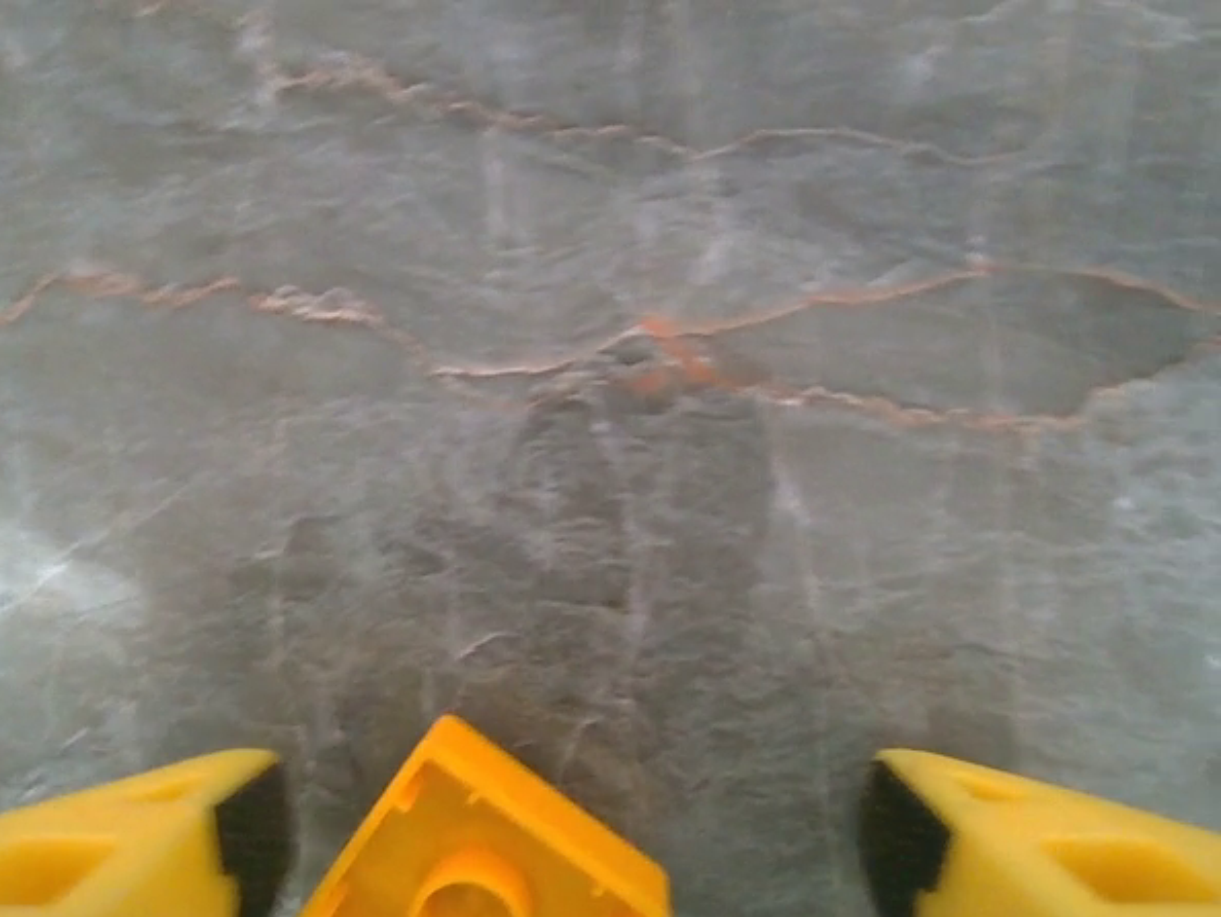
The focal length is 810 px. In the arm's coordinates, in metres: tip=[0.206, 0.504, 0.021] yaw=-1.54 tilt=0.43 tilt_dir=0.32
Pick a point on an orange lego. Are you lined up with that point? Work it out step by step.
Orange lego: at (473, 878)
Going straight down, the gripper lands at: (574, 788)
Offset right in the picture ≈ -0.009 m
Offset up in the picture ≈ -0.004 m
Picture right, in the arm's axes = (cos(yaw), sin(yaw)) = (cos(-1.54), sin(-1.54)) = (0.031, -1.000)
Picture up, in the arm's axes = (-sin(yaw), cos(yaw)) = (1.000, 0.031)
Move = offset right × picture right + offset up × picture up = -0.009 × (0.031, -1.000) + (-0.004) × (1.000, 0.031) = (-0.004, 0.009) m
Goal = tip + move = (0.206, 0.504) + (-0.004, 0.009) = (0.202, 0.513) m
Length of the move = √((-0.004)² + 0.009²) = 0.010 m
Lined up (within 0.02 m)? 0.010 < 0.02, so yes
